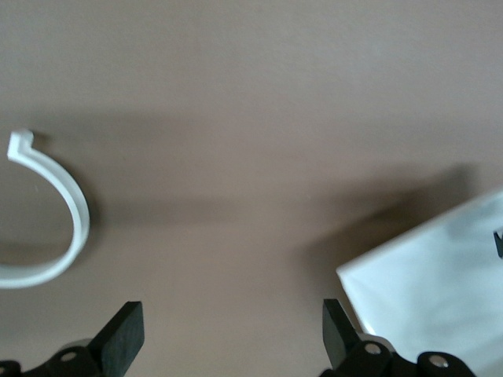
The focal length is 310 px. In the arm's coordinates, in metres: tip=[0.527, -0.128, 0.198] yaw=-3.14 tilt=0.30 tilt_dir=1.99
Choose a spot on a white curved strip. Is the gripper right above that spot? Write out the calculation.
White curved strip: at (75, 212)
Where the gripper would land: (222, 184)
Gap right in the image ≈ -0.158 m
Gap up in the image ≈ -0.015 m
Image right, in the arm's axes = (cos(yaw), sin(yaw)) = (cos(-3.14), sin(-3.14)) = (-1.000, -0.002)
Image up, in the arm's axes = (-sin(yaw), cos(yaw)) = (0.002, -1.000)
Move = gap right × image right + gap up × image up = -0.158 × (-1.000, -0.002) + (-0.015) × (0.002, -1.000) = (0.158, 0.015) m
Goal = tip + move = (0.527, -0.128) + (0.158, 0.015) = (0.685, -0.113) m
Distance to move = √(0.158² + 0.015²) = 0.159 m
Lined up (within 0.02 m)? 0.159 ≥ 0.02, so no
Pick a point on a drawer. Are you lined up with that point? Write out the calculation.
Drawer: at (424, 283)
Where the gripper would land: (222, 184)
Gap right in the image ≈ 0.244 m
Gap up in the image ≈ -0.128 m
Image right, in the arm's axes = (cos(yaw), sin(yaw)) = (cos(-3.14), sin(-3.14)) = (-1.000, -0.002)
Image up, in the arm's axes = (-sin(yaw), cos(yaw)) = (0.002, -1.000)
Move = gap right × image right + gap up × image up = 0.244 × (-1.000, -0.002) + (-0.128) × (0.002, -1.000) = (-0.244, 0.128) m
Goal = tip + move = (0.527, -0.128) + (-0.244, 0.128) = (0.283, 0.000) m
Distance to move = √((-0.244)² + 0.128²) = 0.276 m
Lined up (within 0.02 m)? 0.276 ≥ 0.02, so no
